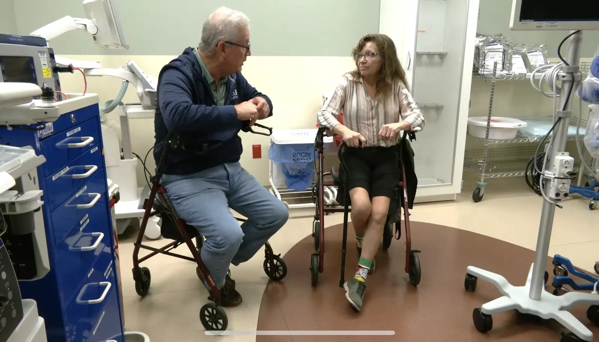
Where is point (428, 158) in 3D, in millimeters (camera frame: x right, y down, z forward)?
(1128, -108, 3545)

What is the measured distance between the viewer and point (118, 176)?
264 centimetres

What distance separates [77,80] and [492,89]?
3196 mm

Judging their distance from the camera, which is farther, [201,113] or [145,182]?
[145,182]

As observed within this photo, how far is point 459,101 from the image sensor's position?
315cm

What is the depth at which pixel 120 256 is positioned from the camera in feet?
7.92

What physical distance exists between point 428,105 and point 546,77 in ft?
5.78

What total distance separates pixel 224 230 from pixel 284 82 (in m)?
1.99

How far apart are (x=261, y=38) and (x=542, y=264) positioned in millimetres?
2504

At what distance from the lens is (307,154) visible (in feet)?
9.98

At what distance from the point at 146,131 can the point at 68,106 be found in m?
2.24

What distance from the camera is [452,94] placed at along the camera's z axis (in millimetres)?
3248

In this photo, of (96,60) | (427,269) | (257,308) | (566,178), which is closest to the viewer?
(566,178)

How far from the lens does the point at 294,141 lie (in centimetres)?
297

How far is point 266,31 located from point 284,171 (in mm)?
1141

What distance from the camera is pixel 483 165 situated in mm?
3387

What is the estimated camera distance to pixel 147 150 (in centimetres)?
322

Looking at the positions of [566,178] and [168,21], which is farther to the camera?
[168,21]

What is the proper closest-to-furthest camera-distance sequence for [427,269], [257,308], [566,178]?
[566,178] → [257,308] → [427,269]

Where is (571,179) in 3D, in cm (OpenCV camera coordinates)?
(103, 3, 154)

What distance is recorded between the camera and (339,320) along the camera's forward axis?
181cm

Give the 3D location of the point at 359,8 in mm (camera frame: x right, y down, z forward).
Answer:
(502, -1356, 3367)

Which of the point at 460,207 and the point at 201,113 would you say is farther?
the point at 460,207
